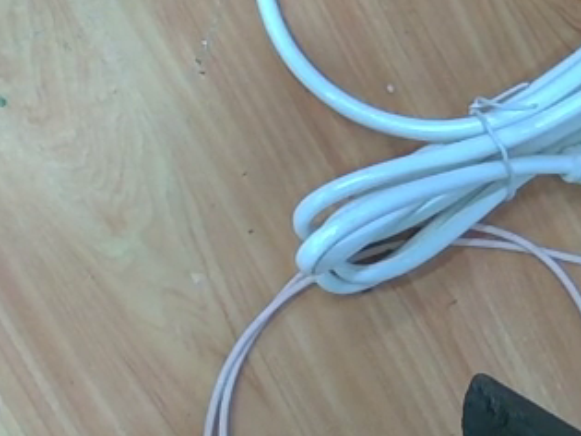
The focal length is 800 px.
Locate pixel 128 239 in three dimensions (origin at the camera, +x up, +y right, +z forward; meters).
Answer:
(-0.008, -0.060, 0.293)

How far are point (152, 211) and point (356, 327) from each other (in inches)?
3.44

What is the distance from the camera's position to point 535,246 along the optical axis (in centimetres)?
29.8

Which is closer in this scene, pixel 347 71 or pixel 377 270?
pixel 377 270

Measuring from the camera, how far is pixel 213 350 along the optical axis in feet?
0.953

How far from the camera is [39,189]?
0.292 metres

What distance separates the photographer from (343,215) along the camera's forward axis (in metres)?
0.257

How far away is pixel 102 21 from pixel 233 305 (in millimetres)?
117

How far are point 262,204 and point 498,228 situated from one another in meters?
0.088

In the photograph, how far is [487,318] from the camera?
0.979 ft

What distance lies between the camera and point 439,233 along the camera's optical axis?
0.282 m

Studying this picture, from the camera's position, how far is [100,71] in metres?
0.298

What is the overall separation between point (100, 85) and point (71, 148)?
2.6 cm

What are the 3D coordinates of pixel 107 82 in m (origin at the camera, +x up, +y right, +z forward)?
(0.050, -0.068, 0.298)

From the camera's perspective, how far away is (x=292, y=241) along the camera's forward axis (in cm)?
29.7

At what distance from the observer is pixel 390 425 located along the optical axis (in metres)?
0.292

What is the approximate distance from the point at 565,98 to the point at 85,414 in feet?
0.654

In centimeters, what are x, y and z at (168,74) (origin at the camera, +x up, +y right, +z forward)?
(5.3, -4.6, 30.0)

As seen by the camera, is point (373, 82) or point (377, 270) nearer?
point (377, 270)

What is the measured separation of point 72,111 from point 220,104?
5.5cm

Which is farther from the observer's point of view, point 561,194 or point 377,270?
point 561,194
